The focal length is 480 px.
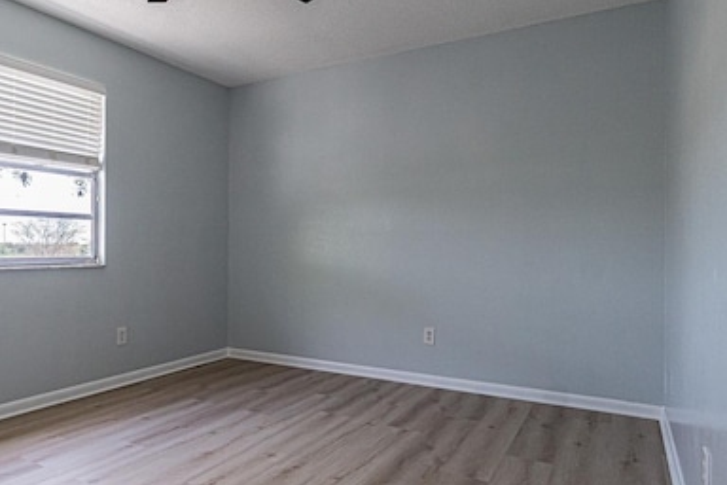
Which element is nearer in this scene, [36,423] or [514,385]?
[36,423]

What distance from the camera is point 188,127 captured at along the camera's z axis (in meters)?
4.20

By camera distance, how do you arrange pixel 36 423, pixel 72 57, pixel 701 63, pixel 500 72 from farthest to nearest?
1. pixel 500 72
2. pixel 72 57
3. pixel 36 423
4. pixel 701 63

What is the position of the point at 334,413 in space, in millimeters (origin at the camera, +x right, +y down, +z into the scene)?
(-218, 1141, 3117)

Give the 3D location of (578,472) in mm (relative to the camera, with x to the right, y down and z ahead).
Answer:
(1010, 1124, 2466)

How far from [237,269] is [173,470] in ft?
8.64

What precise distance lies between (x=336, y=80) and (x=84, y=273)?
2662mm

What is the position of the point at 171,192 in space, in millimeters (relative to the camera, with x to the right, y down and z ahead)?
(-1718, -440, 4009)

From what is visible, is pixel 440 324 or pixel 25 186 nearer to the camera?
pixel 25 186

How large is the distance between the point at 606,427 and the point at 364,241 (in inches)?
83.5

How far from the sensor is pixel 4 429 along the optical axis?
250 centimetres

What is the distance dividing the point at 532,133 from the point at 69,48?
336 cm

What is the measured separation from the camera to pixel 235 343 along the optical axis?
4613 mm

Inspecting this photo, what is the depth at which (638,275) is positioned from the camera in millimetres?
3394

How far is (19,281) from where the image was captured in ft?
9.19

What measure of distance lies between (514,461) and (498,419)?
2.06 feet

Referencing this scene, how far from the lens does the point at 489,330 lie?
373cm

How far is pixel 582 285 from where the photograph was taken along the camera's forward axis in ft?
11.6

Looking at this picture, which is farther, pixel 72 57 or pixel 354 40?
pixel 354 40

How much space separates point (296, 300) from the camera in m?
4.38

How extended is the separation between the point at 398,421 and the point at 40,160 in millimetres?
2938

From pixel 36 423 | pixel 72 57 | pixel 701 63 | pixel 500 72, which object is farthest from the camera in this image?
pixel 500 72

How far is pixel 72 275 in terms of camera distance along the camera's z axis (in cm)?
314
